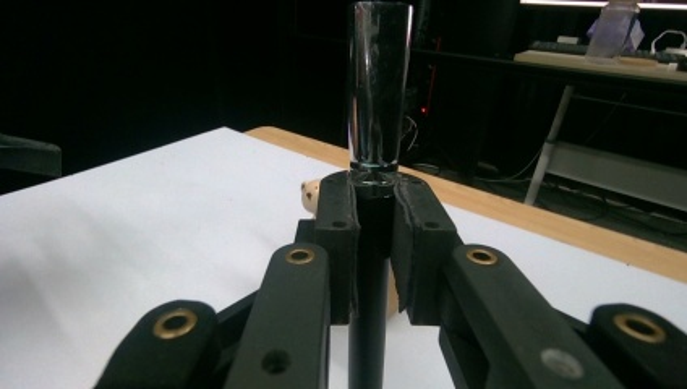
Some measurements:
Query: What is the distance between the camera and the spot at pixel (253, 125) in feet? Leave out the unit.
Result: 5.2
Query: What is the distance between the camera and the spot at pixel (457, 117) in feet? Leave out the unit.
Result: 5.7
Query: What is the distance between the camera and the spot at pixel (676, 193) in feet? Leave out the unit.
Result: 4.2
Query: What is the distance between the camera and the spot at pixel (611, 169) in feet? Leave out the unit.
Result: 4.5
Query: What is the distance between the camera and the spot at pixel (85, 98) in feet? Leave out the unit.
Result: 3.4
Query: What is the distance between the camera and the spot at pixel (115, 300) in feet? Leave out the unit.
Result: 0.9
Query: camera to the spot at pixel (332, 123) distance pls
Answer in feet. Leave out the unit.
Result: 5.1
